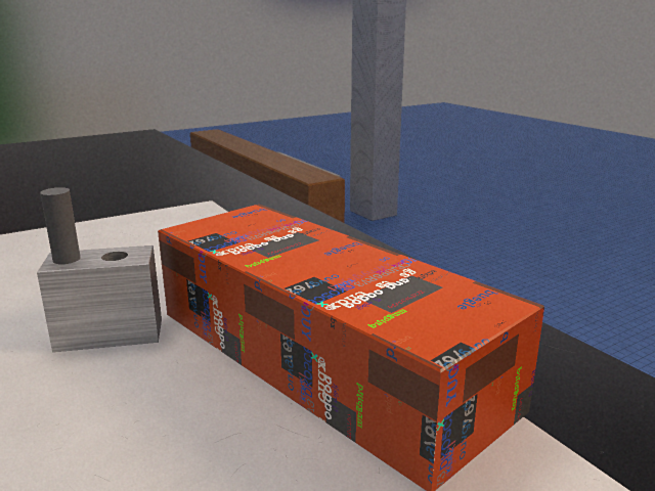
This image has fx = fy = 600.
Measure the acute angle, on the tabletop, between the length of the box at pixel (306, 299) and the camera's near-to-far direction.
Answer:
roughly 43 degrees
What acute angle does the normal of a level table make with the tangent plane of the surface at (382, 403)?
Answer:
roughly 0 degrees
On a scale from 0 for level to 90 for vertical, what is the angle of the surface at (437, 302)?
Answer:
roughly 0 degrees
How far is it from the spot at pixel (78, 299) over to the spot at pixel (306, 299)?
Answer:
roughly 5.8 inches
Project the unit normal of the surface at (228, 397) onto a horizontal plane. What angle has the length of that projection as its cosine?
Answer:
roughly 90 degrees
